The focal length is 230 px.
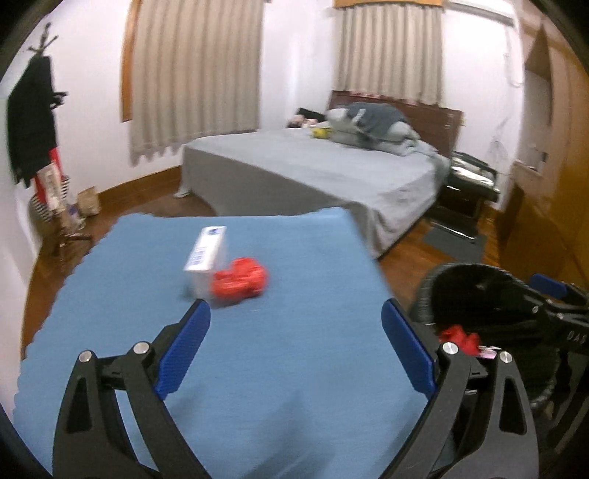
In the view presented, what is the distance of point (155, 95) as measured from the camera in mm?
1507

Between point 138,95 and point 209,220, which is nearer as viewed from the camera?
point 209,220

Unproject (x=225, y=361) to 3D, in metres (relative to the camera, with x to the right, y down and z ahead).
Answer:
(-0.077, 0.132, 0.215)

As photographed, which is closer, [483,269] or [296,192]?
[483,269]

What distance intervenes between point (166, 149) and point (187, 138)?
254mm

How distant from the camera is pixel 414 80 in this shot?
178.4 centimetres

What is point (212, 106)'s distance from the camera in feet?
6.624

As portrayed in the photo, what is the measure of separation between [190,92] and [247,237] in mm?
2257

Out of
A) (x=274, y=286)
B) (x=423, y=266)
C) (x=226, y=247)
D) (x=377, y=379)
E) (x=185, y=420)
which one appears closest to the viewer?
(x=185, y=420)

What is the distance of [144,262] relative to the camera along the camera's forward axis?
0.339 meters

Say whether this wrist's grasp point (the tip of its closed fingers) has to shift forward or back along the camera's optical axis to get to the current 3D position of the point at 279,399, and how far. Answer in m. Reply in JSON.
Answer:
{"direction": "forward", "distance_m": 0.053}

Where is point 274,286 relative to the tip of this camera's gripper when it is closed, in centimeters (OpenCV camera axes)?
(-3.1, 2.9, 18.7)

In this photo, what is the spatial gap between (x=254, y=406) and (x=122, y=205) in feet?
7.477

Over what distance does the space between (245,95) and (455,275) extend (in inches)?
108.21

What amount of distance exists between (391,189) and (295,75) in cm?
280.7

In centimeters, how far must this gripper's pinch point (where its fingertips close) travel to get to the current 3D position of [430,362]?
8.5

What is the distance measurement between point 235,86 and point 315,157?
5.771ft

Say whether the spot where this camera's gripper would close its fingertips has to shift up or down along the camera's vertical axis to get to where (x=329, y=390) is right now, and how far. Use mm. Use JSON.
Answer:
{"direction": "down", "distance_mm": 117}

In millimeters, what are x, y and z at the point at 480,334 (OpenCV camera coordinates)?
(403, 202, 339)

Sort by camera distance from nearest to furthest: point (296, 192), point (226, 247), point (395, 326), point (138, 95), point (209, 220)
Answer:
point (395, 326)
point (226, 247)
point (209, 220)
point (296, 192)
point (138, 95)

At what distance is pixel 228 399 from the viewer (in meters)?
0.177

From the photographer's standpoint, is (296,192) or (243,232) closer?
(243,232)

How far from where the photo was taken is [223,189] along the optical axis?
139.9 cm

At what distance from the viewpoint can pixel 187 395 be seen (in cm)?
17.2

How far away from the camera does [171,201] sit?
176.3cm

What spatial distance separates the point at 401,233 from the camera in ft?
3.805

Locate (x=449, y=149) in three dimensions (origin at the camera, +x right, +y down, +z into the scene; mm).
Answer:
(1629, -973, 1852)
